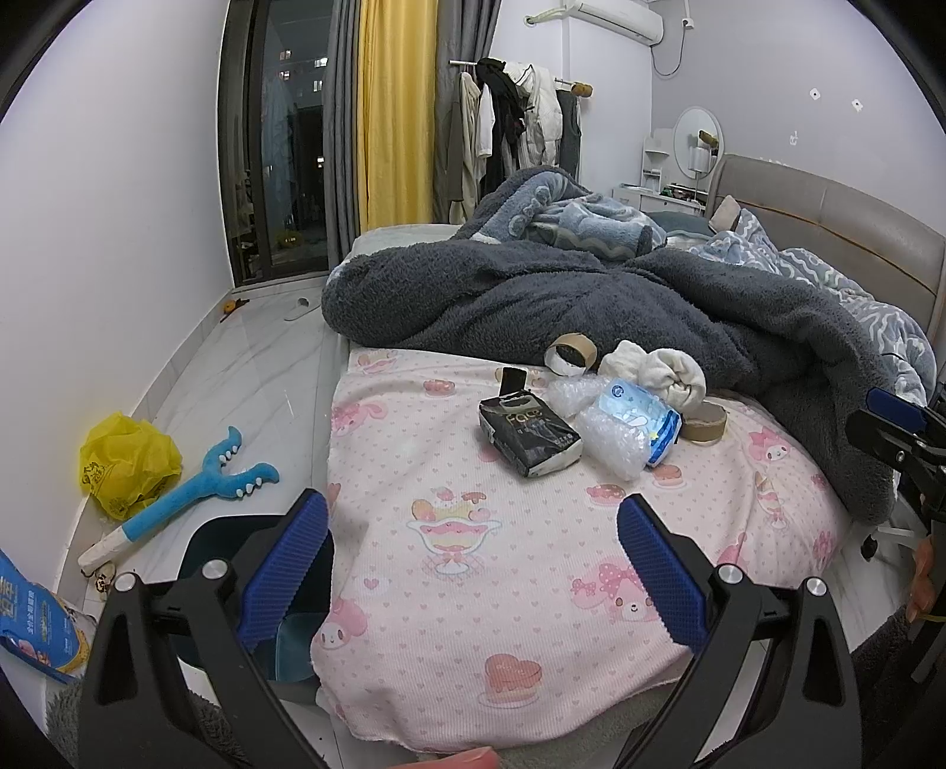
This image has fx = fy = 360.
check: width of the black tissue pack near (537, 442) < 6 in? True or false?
true
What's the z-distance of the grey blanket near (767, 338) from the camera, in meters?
Looks like 0.328 m.
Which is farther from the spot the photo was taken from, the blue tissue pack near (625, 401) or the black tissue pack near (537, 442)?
That would be the blue tissue pack.
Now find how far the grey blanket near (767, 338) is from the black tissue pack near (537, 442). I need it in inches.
roughly 13.2 in
